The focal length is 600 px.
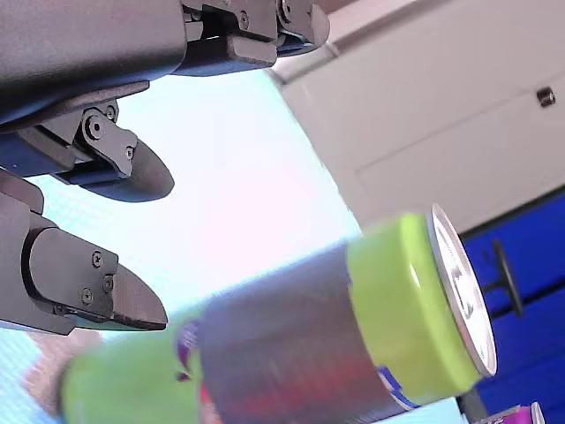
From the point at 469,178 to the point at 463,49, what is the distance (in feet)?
1.762

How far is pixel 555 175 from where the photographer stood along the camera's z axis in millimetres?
2135

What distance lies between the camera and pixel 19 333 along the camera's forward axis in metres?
0.203

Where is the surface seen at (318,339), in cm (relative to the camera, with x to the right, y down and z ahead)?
(2.1, 2.6, 15.8)

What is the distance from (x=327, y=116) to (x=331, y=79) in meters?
0.151

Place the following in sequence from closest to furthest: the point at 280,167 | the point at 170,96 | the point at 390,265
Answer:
1. the point at 390,265
2. the point at 170,96
3. the point at 280,167

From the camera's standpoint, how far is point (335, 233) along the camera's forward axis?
1.798 ft

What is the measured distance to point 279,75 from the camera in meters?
2.341

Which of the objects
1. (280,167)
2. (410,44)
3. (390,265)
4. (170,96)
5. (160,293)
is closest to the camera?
(390,265)

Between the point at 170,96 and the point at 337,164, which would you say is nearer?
the point at 170,96

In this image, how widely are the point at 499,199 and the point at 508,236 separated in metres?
0.169

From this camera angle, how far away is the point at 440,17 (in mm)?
2076

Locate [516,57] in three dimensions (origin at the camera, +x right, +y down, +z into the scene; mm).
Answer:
(1118, -742, 2031)

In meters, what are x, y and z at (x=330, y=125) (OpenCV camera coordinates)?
(0.366, -0.467, 2.350)

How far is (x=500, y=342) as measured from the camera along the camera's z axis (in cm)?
251.4

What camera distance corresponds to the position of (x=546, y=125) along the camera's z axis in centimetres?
208.3

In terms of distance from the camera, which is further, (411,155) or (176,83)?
(411,155)

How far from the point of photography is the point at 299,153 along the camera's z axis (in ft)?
1.848

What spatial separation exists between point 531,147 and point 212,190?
7.092 feet

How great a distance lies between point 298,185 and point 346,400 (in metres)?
0.377

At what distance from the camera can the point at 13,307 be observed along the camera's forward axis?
0.338 feet

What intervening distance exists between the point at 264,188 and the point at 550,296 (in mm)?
2360

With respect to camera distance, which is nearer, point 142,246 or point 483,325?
point 483,325
